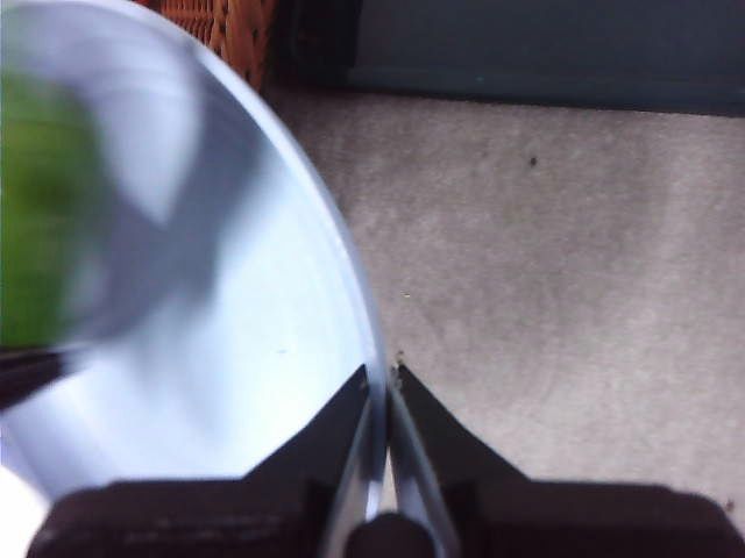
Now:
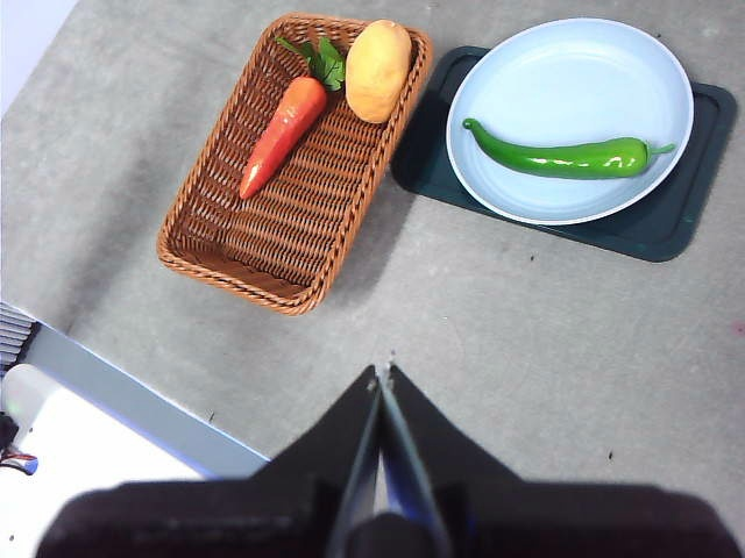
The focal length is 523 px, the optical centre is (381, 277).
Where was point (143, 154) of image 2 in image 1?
out of view
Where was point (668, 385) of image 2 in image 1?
out of view
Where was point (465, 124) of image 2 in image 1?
out of view
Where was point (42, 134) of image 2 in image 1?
out of view
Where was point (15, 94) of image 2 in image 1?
out of view
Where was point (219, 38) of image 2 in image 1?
out of view
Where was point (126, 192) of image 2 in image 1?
out of view
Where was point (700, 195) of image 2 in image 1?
out of view
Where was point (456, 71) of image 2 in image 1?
out of view
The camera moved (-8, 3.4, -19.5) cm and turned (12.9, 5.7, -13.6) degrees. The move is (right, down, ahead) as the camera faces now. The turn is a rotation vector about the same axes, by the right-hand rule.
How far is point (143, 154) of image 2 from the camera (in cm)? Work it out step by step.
In image 1: out of view, so can't triangulate
Depth by eye ~ 63.6 cm
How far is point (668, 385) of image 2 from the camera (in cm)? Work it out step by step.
In image 1: out of view, so can't triangulate
Depth by eye ~ 39.0 cm
